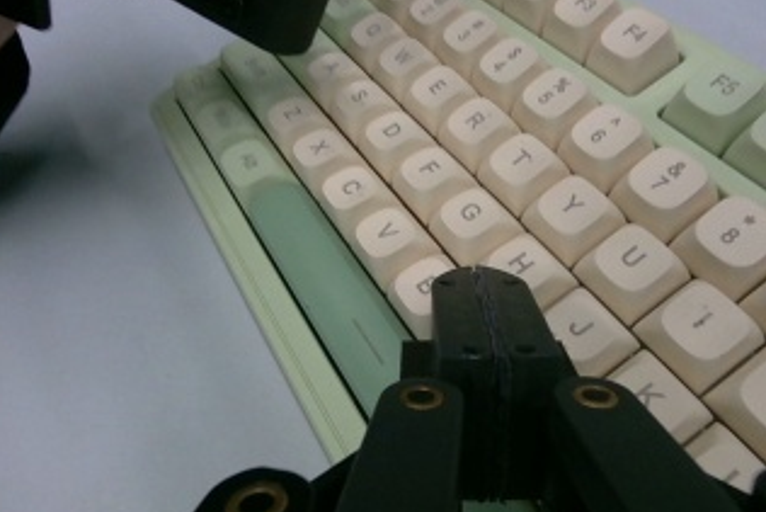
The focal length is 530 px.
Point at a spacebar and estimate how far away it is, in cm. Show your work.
Pixel: (352, 319)
Edge pixels: (302, 308), (361, 270)
Apparent size = sqrt((361 - 302)^2 + (308 - 270)^2) = 70 px
True size ≈ 1.7 cm
Depth = focal length * true size / apparent size = 530 * 1.7 / 70 = 12.9 cm
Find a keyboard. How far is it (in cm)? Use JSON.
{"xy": [512, 129], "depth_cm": 13.9}
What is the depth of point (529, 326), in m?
0.076
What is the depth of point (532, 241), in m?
0.121
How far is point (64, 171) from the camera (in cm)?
21.1
